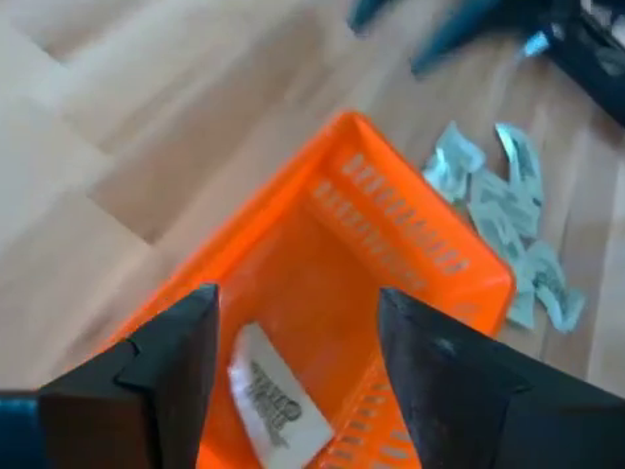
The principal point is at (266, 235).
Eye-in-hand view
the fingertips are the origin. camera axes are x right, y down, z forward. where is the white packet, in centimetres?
(-0.1, 6.4, 7.4)
